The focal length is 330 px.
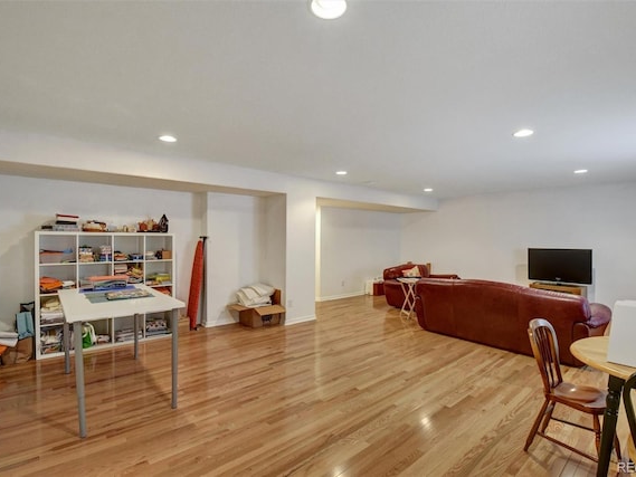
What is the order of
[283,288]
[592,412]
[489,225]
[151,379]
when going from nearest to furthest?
1. [592,412]
2. [151,379]
3. [283,288]
4. [489,225]

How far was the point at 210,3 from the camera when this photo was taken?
139cm

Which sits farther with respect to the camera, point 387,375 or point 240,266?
point 240,266

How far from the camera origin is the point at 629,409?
52.1 inches

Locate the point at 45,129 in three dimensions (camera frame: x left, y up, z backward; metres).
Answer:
(2.43, 0.98, -3.03)

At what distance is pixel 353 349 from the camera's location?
3.98 meters

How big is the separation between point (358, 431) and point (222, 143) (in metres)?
2.88

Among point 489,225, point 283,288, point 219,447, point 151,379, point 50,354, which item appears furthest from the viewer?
point 489,225

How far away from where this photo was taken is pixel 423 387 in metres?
2.95

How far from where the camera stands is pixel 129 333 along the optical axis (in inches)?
167

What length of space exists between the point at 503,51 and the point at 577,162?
3.27m

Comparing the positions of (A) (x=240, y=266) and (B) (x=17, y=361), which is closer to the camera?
(B) (x=17, y=361)

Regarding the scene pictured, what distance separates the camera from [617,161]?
3.91 m

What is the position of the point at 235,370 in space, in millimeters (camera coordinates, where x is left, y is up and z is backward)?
(836, -1345, -3368)

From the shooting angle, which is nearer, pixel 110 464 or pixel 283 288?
pixel 110 464

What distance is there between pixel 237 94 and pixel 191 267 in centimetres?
339

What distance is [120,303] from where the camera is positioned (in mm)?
2602

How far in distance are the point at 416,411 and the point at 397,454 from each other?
56 centimetres

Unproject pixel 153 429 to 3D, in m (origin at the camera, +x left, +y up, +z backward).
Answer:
(1.15, -1.35, -2.35)

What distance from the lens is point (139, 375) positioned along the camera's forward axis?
325 cm

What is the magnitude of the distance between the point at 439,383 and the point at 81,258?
4.21 m

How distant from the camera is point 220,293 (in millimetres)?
5134

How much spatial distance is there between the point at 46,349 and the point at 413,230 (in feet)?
23.8
